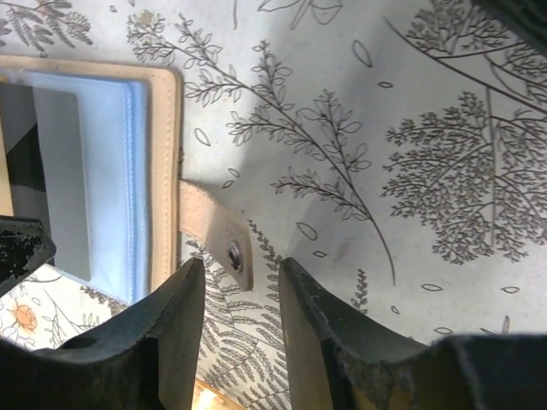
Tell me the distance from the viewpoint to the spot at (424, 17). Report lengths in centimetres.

11.5

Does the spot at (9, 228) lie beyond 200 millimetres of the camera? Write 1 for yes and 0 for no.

0

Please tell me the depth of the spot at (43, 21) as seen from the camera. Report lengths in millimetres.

166

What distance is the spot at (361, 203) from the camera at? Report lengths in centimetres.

13.6

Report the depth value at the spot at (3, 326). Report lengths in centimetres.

24.9

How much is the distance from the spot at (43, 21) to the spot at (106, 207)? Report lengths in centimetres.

8.3

